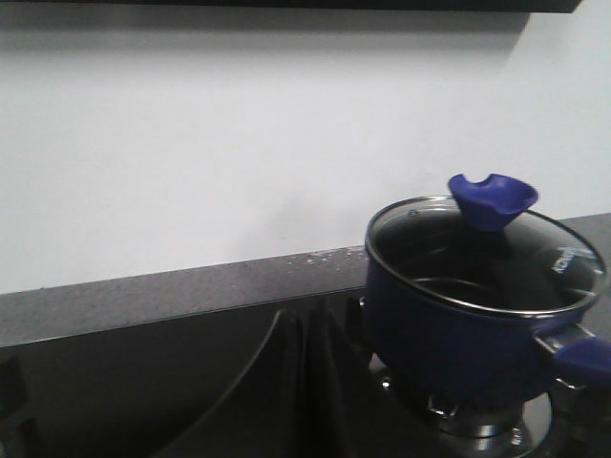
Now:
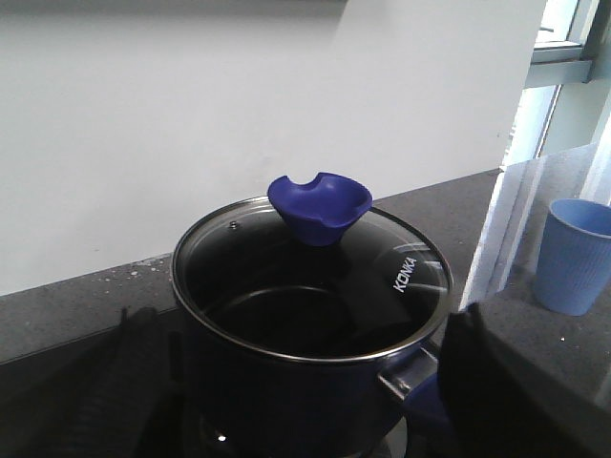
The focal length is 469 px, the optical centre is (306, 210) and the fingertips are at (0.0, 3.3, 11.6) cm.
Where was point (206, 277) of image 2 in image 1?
[392, 245]
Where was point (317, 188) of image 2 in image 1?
[488, 185]
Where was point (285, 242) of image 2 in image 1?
[454, 230]
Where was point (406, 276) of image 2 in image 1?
[565, 262]
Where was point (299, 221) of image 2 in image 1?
[474, 207]
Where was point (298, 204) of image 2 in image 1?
[473, 195]
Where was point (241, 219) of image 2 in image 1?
[419, 209]
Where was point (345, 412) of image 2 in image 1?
[500, 363]
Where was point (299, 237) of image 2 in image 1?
[471, 222]
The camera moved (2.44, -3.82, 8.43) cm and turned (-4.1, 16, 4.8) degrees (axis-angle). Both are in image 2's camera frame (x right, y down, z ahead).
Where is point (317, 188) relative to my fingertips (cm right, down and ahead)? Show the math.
In image 1: (488, 185)
Lens distortion: small
With the camera's turn undone = (488, 185) rotated by (4.1, -16, -4.8) degrees = (346, 145)
Shift in y = 145 − 188 = -43 px
Pixels from centre = 145 − 210 = -65 px
Depth = (focal length × move down − pixels from centre × move ahead) / shift = (469 × (-3.82) − (-65) × 8.43) / (-43) = (-1791.58 − (-547.95)) / (-43) = -1243.63 / (-43) = 28.9 cm
Right of the camera = (x − centre x) × depth / focal length = (317 − 306) × 28.9 / 469 = 0.7 cm
Down from the camera = (y − centre y) × depth / focal length = (188 − 210) × 28.9 / 469 = -1.4 cm
Offset = (right, down, depth) − fingertips = (0.7, -1.4, 28.9) − (0.0, 3.3, 11.6) = (0.7, -4.7, 17.3) cm
Would closing now pinch that exact spot? no
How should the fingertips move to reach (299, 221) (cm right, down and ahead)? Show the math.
In image 1: (474, 207)
Lens distortion: small
With the camera's turn undone = (474, 207) rotated by (4.1, -16, -4.8) degrees = (335, 166)
Shift in y = 166 − 221 = -55 px
Pixels from centre = 166 − 210 = -44 px
Depth = (focal length × move down − pixels from centre × move ahead) / shift = (469 × (-3.82) − (-44) × 8.43) / (-55) = (-1791.58 − (-370.92)) / (-55) = -1420.66 / (-55) = 25.8 cm
Right of the camera = (x − centre x) × depth / focal length = (299 − 306) × 25.8 / 469 = -0.4 cm
Down from the camera = (y − centre y) × depth / focal length = (221 − 210) × 25.8 / 469 = 0.6 cm
Offset = (right, down, depth) − fingertips = (-0.4, 0.6, 25.8) − (0.0, 3.3, 11.6) = (-0.4, -2.7, 14.2) cm
Would closing now pinch that exact spot? no
